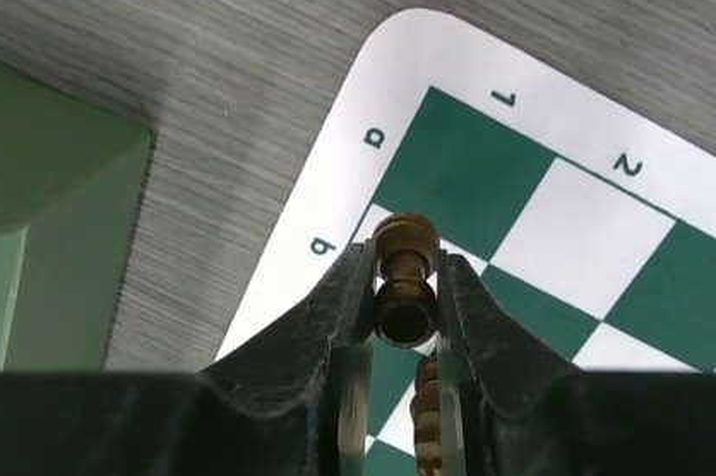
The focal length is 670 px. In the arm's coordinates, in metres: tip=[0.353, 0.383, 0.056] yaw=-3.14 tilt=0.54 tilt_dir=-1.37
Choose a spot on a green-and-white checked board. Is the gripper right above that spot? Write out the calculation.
Green-and-white checked board: at (629, 245)
Going straight down, the gripper lands at: (404, 264)
Error right in the image ≈ 0.056 m
Error up in the image ≈ -0.009 m, ignoring height (the point only appears above the landing spot because of the viewpoint)
Image right, in the arm's axes = (cos(yaw), sin(yaw)) = (cos(-3.14), sin(-3.14)) = (-1.000, -0.002)
Image up, in the arm's axes = (-sin(yaw), cos(yaw)) = (0.002, -1.000)
Move = error right × image right + error up × image up = 0.056 × (-1.000, -0.002) + (-0.009) × (0.002, -1.000) = (-0.056, 0.009) m
Target = tip + move = (0.353, 0.383) + (-0.056, 0.009) = (0.297, 0.392) m
Length of the move = √((-0.056)² + 0.009²) = 0.057 m
Lined up (within 0.02 m)? 0.057 ≥ 0.02, so no
